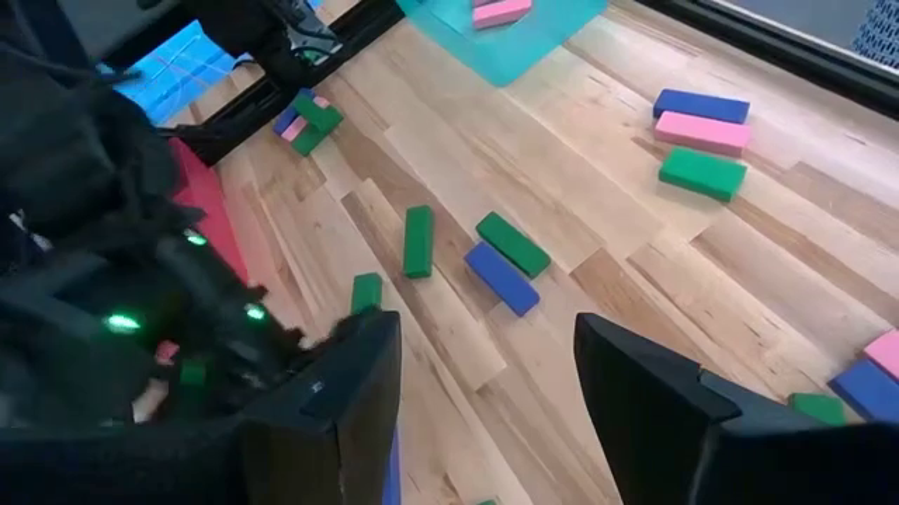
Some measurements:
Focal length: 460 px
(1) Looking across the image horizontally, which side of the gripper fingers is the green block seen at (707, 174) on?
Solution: Right.
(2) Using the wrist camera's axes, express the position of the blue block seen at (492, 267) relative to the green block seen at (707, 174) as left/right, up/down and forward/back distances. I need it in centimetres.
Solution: 17.8 cm to the left; 7.8 cm down; 2.8 cm forward.
